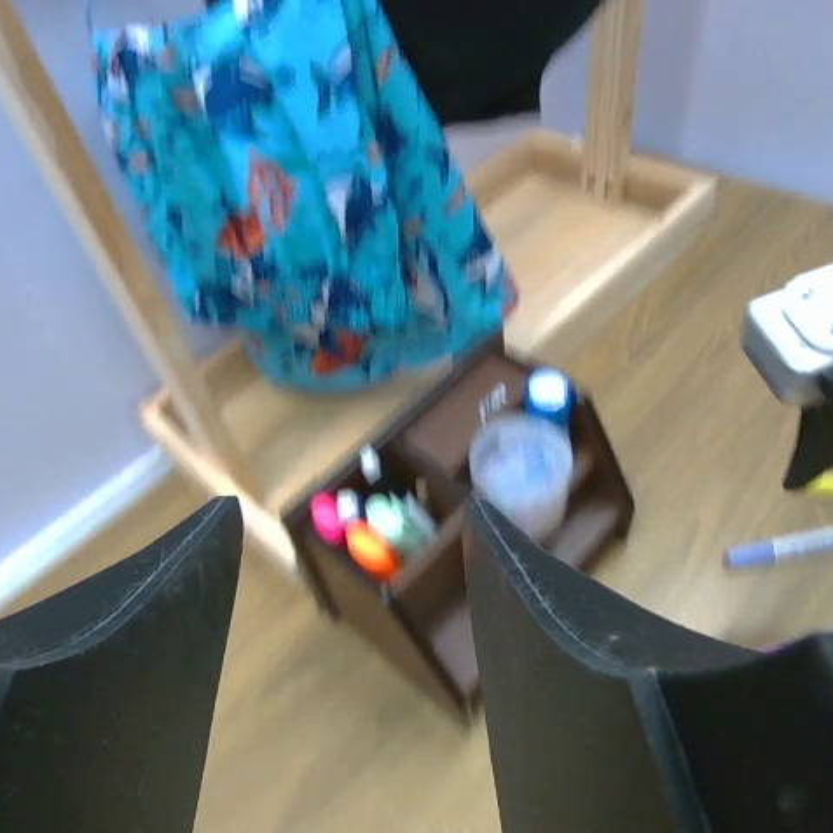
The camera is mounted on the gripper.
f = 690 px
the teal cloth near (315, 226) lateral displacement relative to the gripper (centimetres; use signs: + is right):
-3.5
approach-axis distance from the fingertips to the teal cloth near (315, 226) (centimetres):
29.8
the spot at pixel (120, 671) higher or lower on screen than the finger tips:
lower
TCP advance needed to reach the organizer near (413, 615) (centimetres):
9.3
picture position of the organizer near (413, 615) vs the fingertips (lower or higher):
lower
